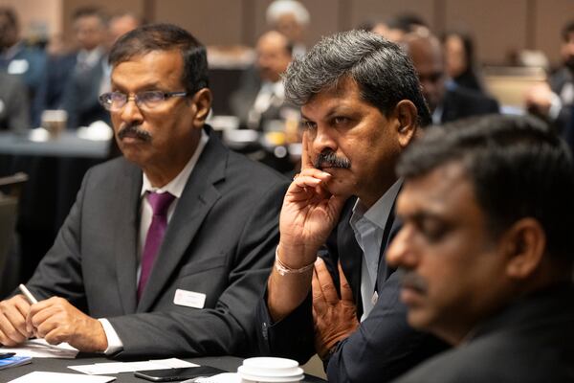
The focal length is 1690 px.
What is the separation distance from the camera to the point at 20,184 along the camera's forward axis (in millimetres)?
5699

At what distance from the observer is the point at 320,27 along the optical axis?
24502 millimetres

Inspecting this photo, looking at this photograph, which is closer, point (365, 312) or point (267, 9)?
point (365, 312)

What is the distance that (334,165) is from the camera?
13.6 feet

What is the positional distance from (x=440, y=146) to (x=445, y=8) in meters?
22.2

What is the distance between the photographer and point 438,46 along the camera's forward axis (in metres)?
9.62

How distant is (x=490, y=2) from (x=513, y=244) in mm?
22503

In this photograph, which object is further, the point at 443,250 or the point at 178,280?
the point at 178,280

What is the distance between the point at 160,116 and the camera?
17.3 feet

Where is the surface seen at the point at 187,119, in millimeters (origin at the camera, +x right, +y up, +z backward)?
(-314, 229, -5355)

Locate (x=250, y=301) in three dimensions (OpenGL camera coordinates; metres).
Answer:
(-0.10, -0.31, -4.74)

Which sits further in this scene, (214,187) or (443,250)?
(214,187)

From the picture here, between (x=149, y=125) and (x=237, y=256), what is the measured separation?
0.59 metres

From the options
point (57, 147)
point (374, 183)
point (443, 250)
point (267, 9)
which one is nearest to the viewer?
point (443, 250)

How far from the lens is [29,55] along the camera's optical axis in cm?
1869

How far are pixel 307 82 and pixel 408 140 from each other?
291mm

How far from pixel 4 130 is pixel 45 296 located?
376 inches

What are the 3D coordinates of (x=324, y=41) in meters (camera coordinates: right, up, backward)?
(0.10, 0.38, -4.31)

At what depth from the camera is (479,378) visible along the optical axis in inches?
86.1

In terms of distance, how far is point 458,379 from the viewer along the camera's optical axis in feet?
7.22

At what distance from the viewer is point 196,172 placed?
5.24m

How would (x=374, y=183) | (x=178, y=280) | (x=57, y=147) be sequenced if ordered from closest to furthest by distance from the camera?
1. (x=374, y=183)
2. (x=178, y=280)
3. (x=57, y=147)

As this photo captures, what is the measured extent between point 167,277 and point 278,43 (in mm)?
9841
